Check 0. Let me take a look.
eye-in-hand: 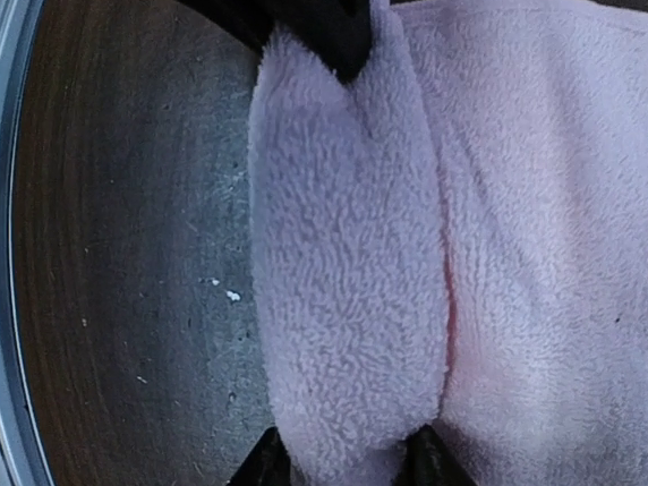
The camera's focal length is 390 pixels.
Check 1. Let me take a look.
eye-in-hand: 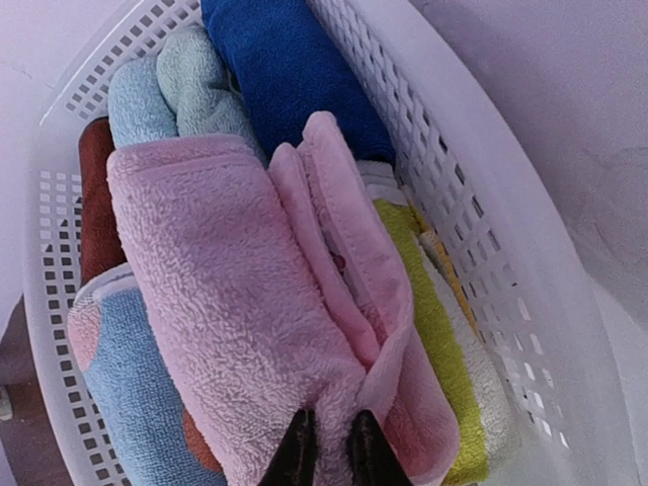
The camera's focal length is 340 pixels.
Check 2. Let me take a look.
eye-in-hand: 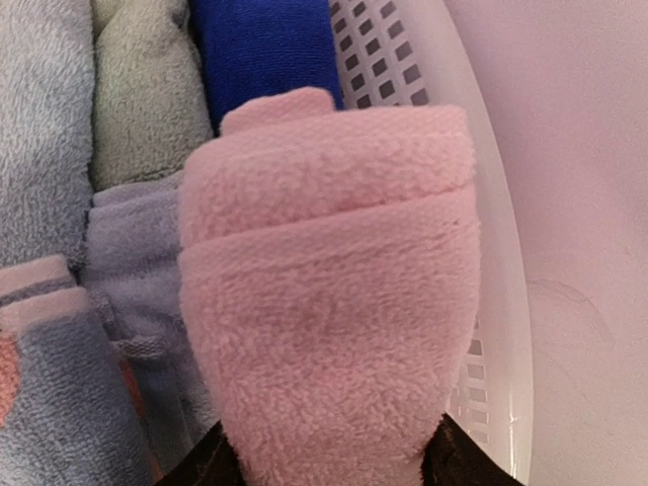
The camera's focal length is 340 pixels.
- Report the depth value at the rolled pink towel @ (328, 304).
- 2.4in
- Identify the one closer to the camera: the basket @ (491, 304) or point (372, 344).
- point (372, 344)
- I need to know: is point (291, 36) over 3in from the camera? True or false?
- true
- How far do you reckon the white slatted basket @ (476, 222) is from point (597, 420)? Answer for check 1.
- 2.5in
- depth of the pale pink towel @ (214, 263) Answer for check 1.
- 3.4in
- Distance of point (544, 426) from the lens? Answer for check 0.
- 3.2in
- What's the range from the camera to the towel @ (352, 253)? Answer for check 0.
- 3.1in
